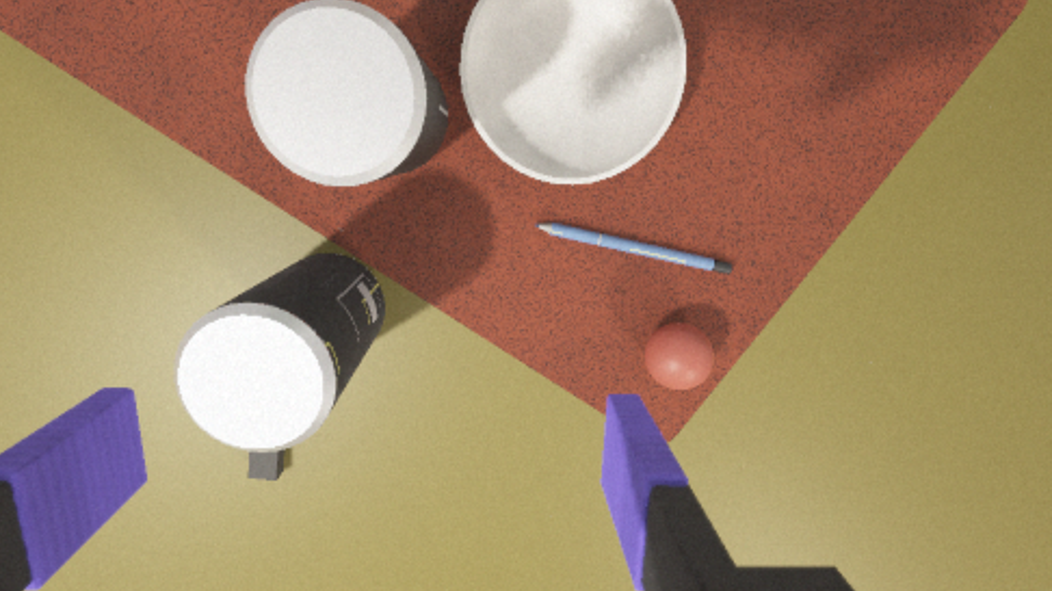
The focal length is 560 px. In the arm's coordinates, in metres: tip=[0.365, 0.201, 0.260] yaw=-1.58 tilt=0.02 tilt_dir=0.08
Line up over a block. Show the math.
Block: pixel (267, 464)
Going straight down, the gripper lands at: (448, 255)
Gap right in the picture: about -0.114 m
Gap up in the picture: about -0.135 m
Picture right, in the arm's axes = (cos(yaw), sin(yaw)) = (cos(-1.58), sin(-1.58)) = (-0.009, -1.000)
Picture up, in the arm's axes = (-sin(yaw), cos(yaw)) = (1.000, -0.009)
Move = gap right * picture right + gap up * picture up = -0.114 * (-0.009, -1.000) + (-0.135) * (1.000, -0.009) = (-0.134, 0.115) m
Goal = tip + move = (0.365, 0.201) + (-0.134, 0.115) = (0.231, 0.316) m
Length of the move = sqrt((-0.134)^2 + 0.115^2) = 0.177 m
Lined up before moving (within 0.02 m)? 0.177 >= 0.02, so no
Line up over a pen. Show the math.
Pen: pixel (637, 247)
Going straight down, the gripper lands at: (448, 255)
Gap right in the picture: about 0.112 m
Gap up in the picture: about 0.008 m
Picture right, in the arm's axes = (cos(yaw), sin(yaw)) = (cos(-1.58), sin(-1.58)) = (-0.009, -1.000)
Picture up, in the arm's axes = (-sin(yaw), cos(yaw)) = (1.000, -0.009)
Move = gap right * picture right + gap up * picture up = 0.112 * (-0.009, -1.000) + 0.008 * (1.000, -0.009) = (0.007, -0.112) m
Goal = tip + move = (0.365, 0.201) + (0.007, -0.112) = (0.372, 0.089) m
Length of the move = sqrt(0.007^2 + (-0.112)^2) = 0.112 m
Lined up before moving (within 0.02 m)? 0.112 >= 0.02, so no
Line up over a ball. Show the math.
Ball: pixel (678, 356)
Going straight down, the gripper lands at: (448, 255)
Gap right in the picture: about 0.132 m
Gap up in the picture: about -0.049 m
Picture right, in the arm's axes = (cos(yaw), sin(yaw)) = (cos(-1.58), sin(-1.58)) = (-0.009, -1.000)
Picture up, in the arm's axes = (-sin(yaw), cos(yaw)) = (1.000, -0.009)
Move = gap right * picture right + gap up * picture up = 0.132 * (-0.009, -1.000) + (-0.049) * (1.000, -0.009) = (-0.050, -0.132) m
Goal = tip + move = (0.365, 0.201) + (-0.050, -0.132) = (0.315, 0.069) m
Length of the move = sqrt((-0.050)^2 + (-0.132)^2) = 0.141 m
Lined up before moving (within 0.02 m)? 0.141 >= 0.02, so no
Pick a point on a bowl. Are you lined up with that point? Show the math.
Bowl: pixel (572, 63)
Going straight down, the gripper lands at: (448, 255)
Gap right in the picture: about 0.068 m
Gap up in the picture: about 0.111 m
Picture right, in the arm's axes = (cos(yaw), sin(yaw)) = (cos(-1.58), sin(-1.58)) = (-0.009, -1.000)
Picture up, in the arm's axes = (-sin(yaw), cos(yaw)) = (1.000, -0.009)
Move = gap right * picture right + gap up * picture up = 0.068 * (-0.009, -1.000) + 0.111 * (1.000, -0.009) = (0.110, -0.069) m
Goal = tip + move = (0.365, 0.201) + (0.110, -0.069) = (0.475, 0.132) m
Length of the move = sqrt(0.110^2 + (-0.069)^2) = 0.130 m
Lined up (within 0.02 m)? 0.130 >= 0.02, so no
